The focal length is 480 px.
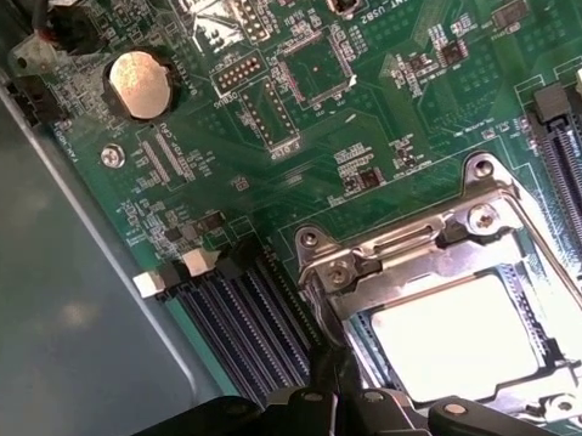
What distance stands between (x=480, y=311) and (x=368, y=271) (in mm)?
35

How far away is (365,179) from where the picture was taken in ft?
0.469

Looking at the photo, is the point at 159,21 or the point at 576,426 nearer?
the point at 159,21

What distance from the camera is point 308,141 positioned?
0.143m

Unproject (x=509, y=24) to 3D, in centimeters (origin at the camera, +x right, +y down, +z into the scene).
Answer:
(5.6, -4.9, 12.0)

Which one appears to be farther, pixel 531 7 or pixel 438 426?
pixel 531 7

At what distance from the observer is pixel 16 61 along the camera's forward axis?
154mm

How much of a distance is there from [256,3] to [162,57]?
0.032 metres

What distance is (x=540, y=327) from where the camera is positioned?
145 mm

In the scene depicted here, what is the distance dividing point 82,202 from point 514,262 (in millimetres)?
140

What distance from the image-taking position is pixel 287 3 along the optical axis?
12.9cm

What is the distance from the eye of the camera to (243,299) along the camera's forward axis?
0.165 meters

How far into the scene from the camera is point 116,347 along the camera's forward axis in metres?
0.154

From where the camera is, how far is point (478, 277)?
0.140 m

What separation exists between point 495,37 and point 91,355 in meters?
0.145

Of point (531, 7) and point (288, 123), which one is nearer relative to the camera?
point (531, 7)

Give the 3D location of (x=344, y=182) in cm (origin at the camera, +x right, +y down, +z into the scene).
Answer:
(1.6, -1.1, 14.5)

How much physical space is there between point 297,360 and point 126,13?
0.415 feet

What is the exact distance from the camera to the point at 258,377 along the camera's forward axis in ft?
0.583

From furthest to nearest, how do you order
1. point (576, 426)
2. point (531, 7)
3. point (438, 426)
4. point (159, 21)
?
point (576, 426) > point (159, 21) > point (531, 7) > point (438, 426)

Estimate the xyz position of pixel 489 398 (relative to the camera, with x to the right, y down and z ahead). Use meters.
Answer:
(0.065, 0.059, 0.156)

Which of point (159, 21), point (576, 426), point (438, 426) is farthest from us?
point (576, 426)

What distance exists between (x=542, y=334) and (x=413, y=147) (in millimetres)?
71
